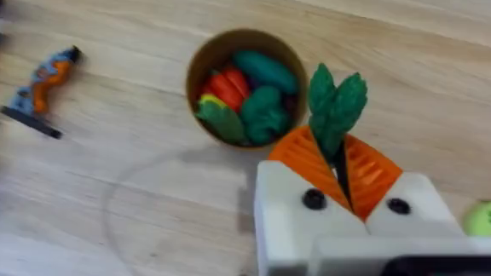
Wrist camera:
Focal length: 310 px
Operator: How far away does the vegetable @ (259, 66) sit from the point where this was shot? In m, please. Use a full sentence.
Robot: From the lens, the vegetable @ (259, 66) is about 0.365 m away.
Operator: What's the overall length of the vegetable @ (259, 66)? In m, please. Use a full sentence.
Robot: The estimated length of the vegetable @ (259, 66) is 0.087 m.
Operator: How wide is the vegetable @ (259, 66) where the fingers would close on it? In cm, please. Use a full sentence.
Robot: The vegetable @ (259, 66) has a width of 3.2 cm.
